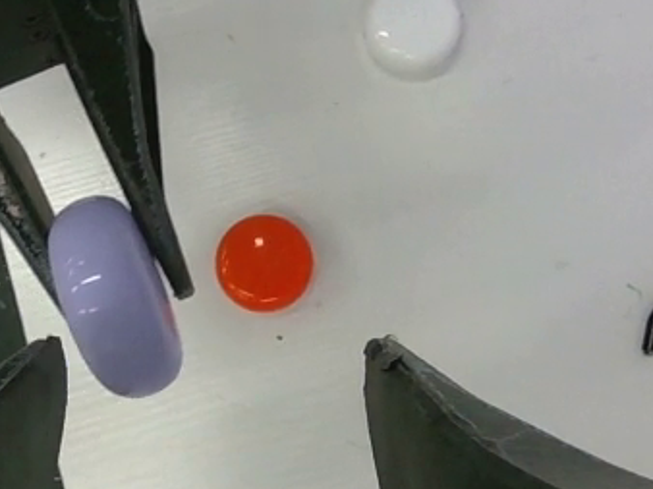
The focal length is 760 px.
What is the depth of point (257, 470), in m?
0.379
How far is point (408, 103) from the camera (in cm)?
39.3
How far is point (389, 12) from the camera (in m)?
0.383
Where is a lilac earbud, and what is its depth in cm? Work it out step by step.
Position in the image: (105, 277)
Edges: (74, 204), (153, 393)
Size in the image = sqrt((153 - 74)**2 + (393 - 204)**2) = 205 px
Physical size ~ 4.8 cm
Distance from the camera = focal length * physical size / size in the image = 760 * 4.8 / 205 = 17.8 cm
